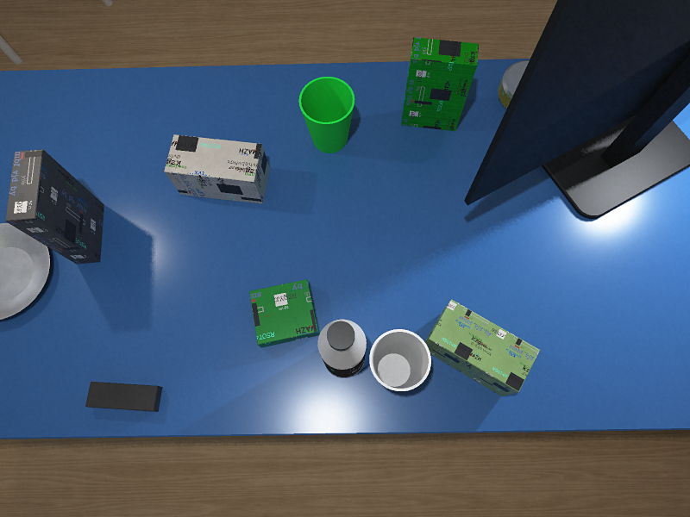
[request] How far back from the lens is the bottle at (342, 348)?
1) 55 cm
2) 91 cm
[reply] 1
[request] Can you measure the bottle at (342, 348) to pixel (35, 251)?
1) 51 cm
2) 32 cm
[reply] 1
[request] How far is the cup at (400, 360) from me, looking through this camera?
1) 72 cm
2) 45 cm
[reply] 1
[request] How far is the box at (481, 350) from me, looking through this camera?
1) 23 cm
2) 39 cm
3) 65 cm
4) 14 cm
[reply] 3
[request] Estimate the extra distance from the camera to pixel (46, 265) compared with pixel (413, 343).
1) 7 cm
2) 11 cm
[reply] 2
